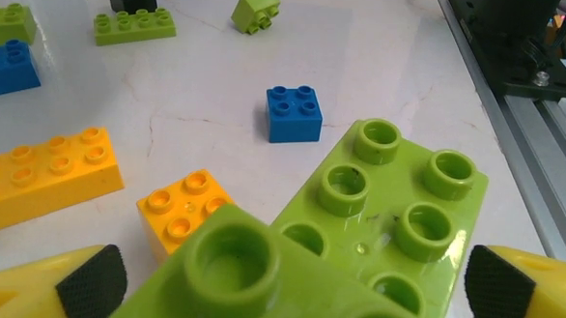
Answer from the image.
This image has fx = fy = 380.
Operator question: is the longer orange brick @ (x=42, y=178) to the gripper's left in this view? (yes/no)
Yes.

If the hand keeps moving straight where it points, how far until the fingertips are level with the longer orange brick @ (x=42, y=178) (inches)?
3.2 inches.

